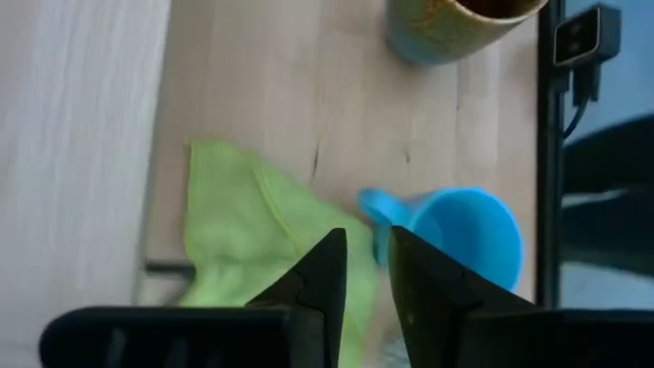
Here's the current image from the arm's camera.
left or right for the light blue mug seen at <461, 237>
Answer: right
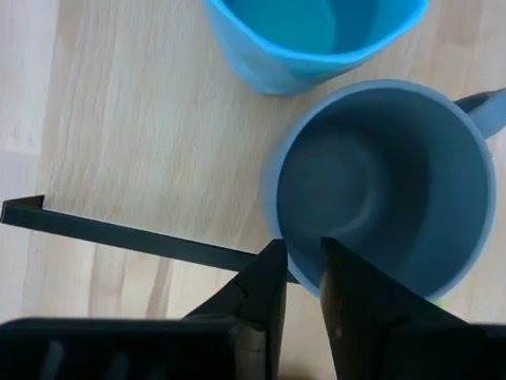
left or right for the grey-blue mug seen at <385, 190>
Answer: right
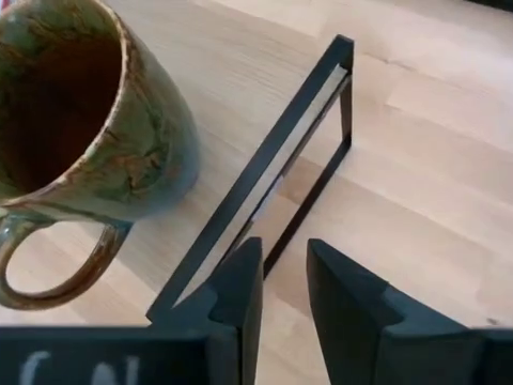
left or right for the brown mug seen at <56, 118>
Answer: left
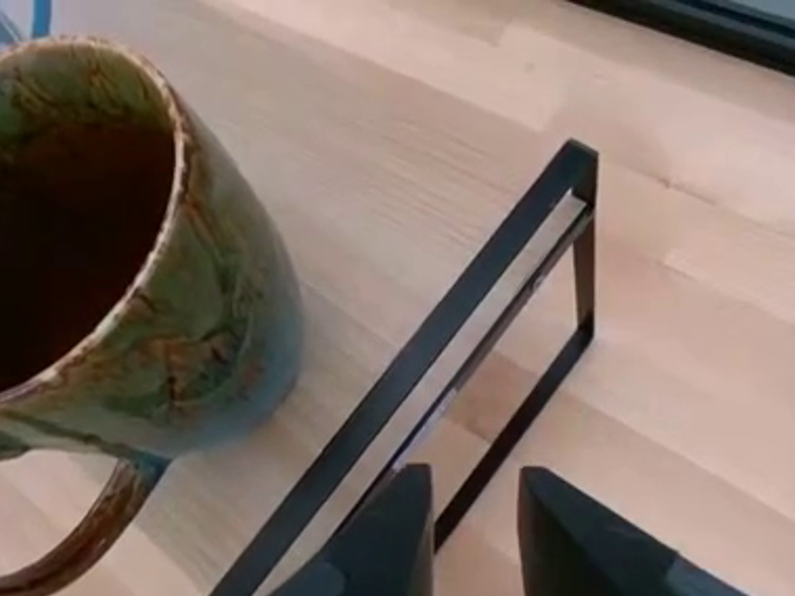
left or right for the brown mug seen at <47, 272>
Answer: left
